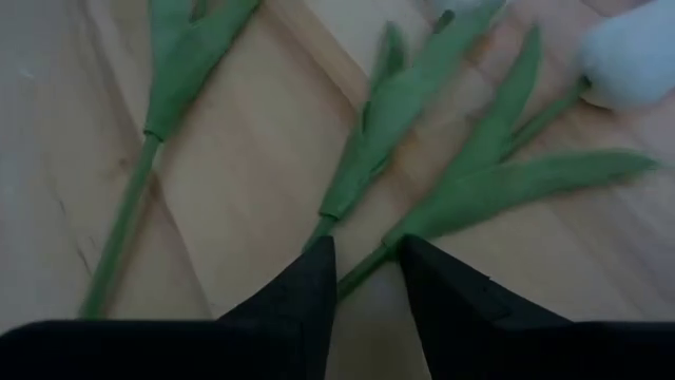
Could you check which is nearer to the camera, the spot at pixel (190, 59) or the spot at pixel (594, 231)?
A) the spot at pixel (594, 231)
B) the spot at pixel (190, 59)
A
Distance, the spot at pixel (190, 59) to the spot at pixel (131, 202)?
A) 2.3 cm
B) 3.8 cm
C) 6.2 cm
C
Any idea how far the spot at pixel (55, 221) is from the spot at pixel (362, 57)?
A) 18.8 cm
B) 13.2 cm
B
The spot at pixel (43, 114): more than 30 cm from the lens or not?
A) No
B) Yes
A
